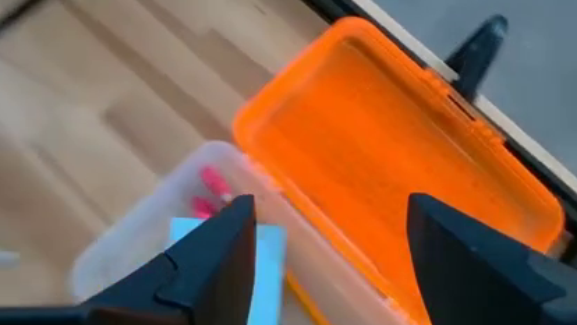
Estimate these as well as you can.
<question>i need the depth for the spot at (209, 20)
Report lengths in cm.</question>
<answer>36.4</answer>
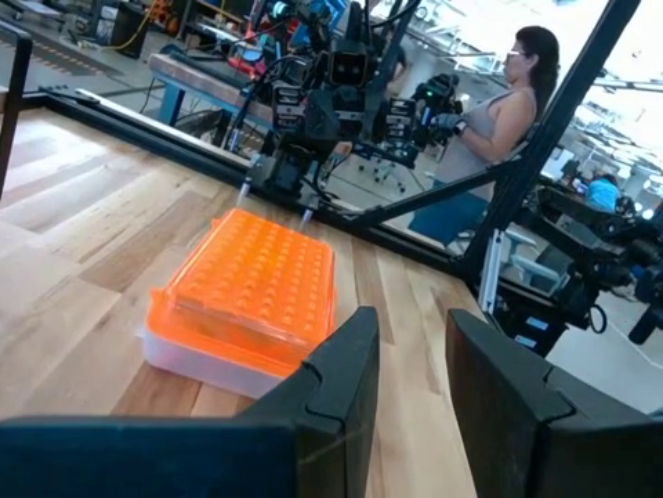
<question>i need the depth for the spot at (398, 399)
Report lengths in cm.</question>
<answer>41.3</answer>
